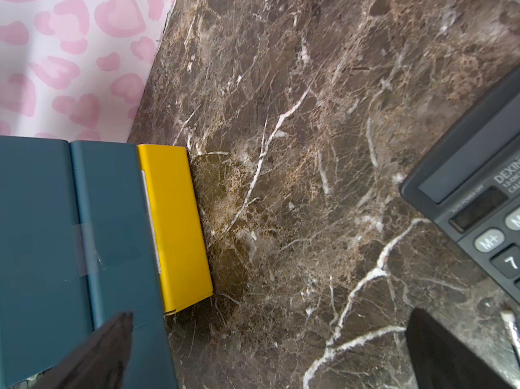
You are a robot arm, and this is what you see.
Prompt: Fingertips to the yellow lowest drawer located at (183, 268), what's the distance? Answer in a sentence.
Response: The gap between the jaw tips and the yellow lowest drawer located at (183, 268) is about 27.3 cm.

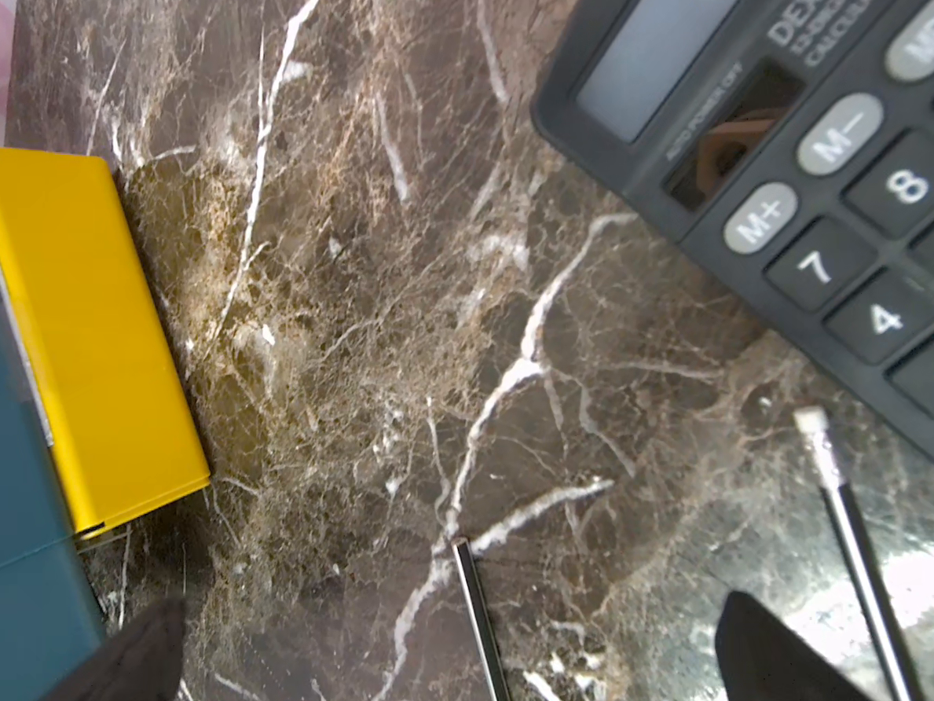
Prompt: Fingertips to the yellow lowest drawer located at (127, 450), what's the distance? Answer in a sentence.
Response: The gap between the jaw tips and the yellow lowest drawer located at (127, 450) is about 24.7 cm.

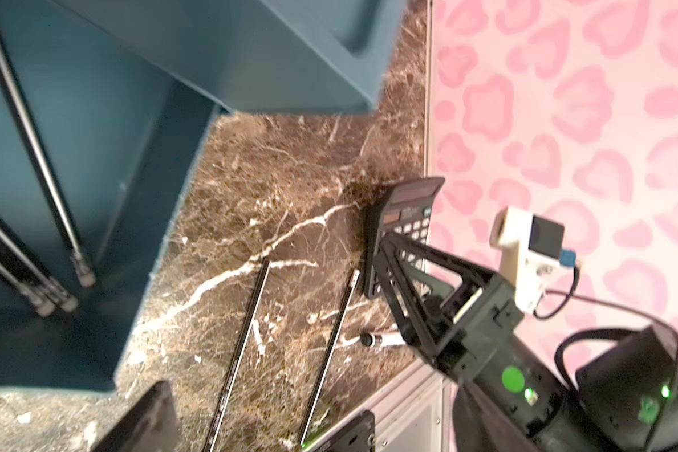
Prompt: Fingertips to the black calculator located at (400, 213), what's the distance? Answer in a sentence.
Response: The gap between the jaw tips and the black calculator located at (400, 213) is about 39.0 cm.

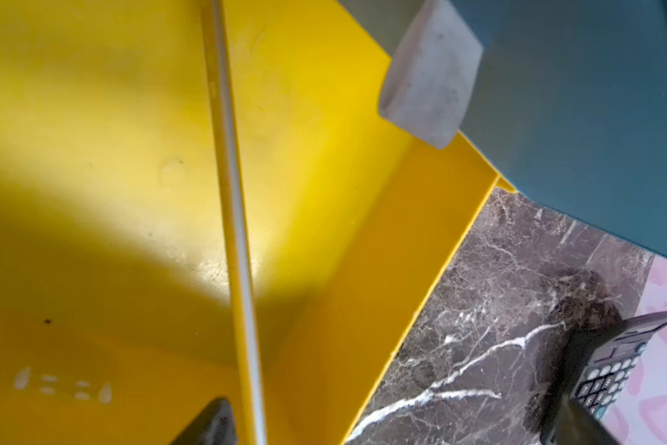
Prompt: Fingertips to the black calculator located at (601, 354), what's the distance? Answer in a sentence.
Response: The gap between the jaw tips and the black calculator located at (601, 354) is about 34.9 cm.

